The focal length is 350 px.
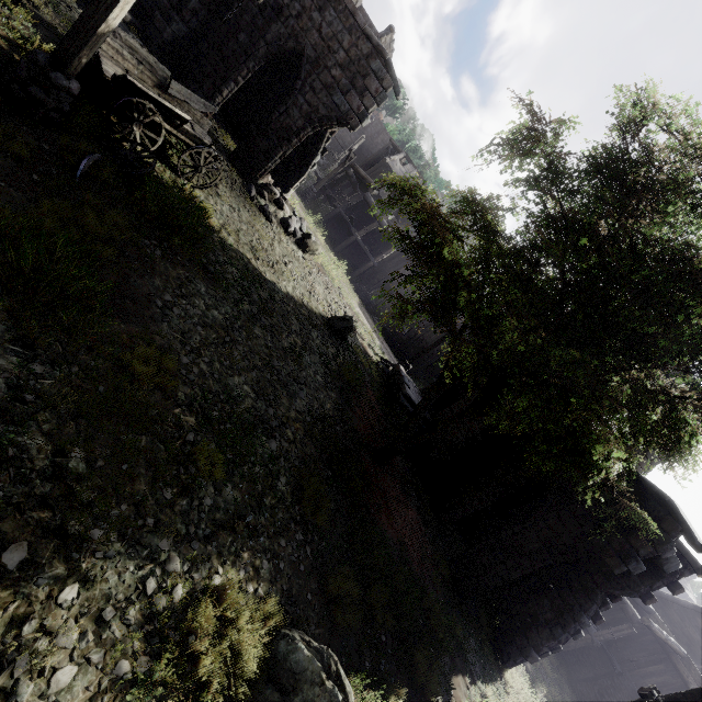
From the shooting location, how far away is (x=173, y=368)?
5.55 meters

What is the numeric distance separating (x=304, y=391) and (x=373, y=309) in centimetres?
1811

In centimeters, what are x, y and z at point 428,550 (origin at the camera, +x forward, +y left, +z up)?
(1123, -247, -637)

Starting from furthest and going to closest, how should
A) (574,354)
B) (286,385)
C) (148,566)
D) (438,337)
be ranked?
(438,337), (286,385), (574,354), (148,566)

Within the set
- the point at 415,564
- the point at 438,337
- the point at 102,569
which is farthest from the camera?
the point at 438,337

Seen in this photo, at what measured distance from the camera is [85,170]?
615cm

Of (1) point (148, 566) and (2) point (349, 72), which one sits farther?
(2) point (349, 72)

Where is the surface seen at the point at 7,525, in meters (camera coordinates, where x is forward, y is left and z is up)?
(3.04, 2.98, -1.51)

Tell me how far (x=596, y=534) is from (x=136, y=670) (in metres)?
11.6

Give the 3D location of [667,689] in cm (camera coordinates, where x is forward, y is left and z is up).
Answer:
(1666, -1502, -1606)

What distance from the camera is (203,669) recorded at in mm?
3531

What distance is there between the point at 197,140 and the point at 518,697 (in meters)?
20.2

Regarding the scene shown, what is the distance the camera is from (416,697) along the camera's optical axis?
6527mm

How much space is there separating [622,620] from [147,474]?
27.5m

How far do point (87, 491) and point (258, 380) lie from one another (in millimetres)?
4174

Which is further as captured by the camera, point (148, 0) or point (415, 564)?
point (148, 0)

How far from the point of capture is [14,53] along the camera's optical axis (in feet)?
21.2

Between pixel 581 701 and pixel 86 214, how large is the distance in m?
28.6

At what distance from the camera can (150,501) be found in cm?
423

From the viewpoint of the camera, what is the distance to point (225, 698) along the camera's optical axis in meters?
3.74

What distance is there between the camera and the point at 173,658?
354cm

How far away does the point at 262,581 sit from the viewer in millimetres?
4988

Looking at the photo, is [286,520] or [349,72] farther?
[349,72]
